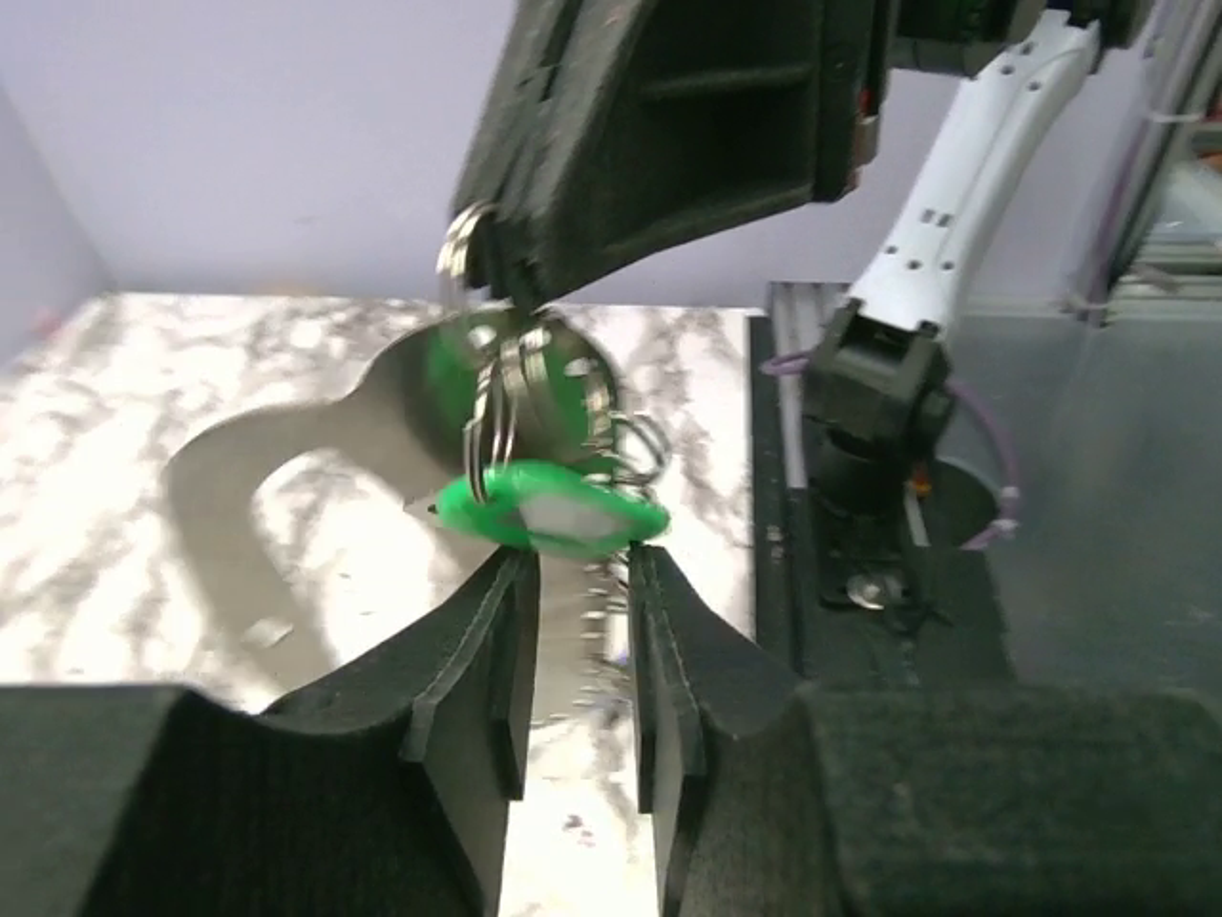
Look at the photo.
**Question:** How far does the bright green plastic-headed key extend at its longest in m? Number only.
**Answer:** 0.04

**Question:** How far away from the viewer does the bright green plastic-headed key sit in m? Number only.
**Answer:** 0.13

